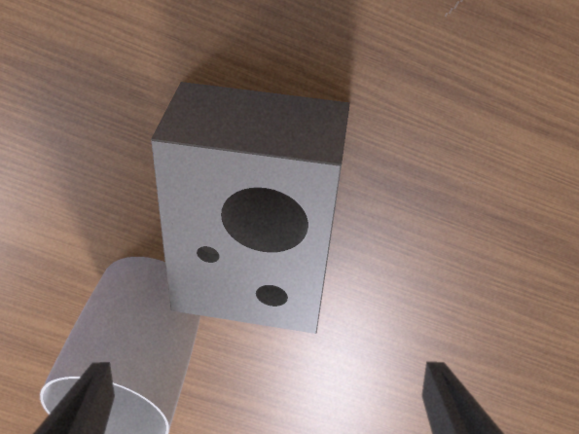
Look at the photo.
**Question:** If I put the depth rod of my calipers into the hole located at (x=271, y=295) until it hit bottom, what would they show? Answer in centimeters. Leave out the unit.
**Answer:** 1

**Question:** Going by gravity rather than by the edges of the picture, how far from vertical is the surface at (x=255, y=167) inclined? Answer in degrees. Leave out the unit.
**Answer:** 90

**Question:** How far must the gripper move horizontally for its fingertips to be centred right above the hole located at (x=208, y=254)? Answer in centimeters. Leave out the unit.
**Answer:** 8

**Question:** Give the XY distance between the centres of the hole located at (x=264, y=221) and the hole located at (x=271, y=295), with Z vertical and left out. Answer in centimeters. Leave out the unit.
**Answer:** 4

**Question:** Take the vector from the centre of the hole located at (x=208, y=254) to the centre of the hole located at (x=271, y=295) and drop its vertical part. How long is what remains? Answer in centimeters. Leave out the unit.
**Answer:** 3

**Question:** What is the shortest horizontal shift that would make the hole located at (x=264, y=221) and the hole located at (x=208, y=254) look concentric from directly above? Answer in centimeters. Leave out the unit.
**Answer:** 3

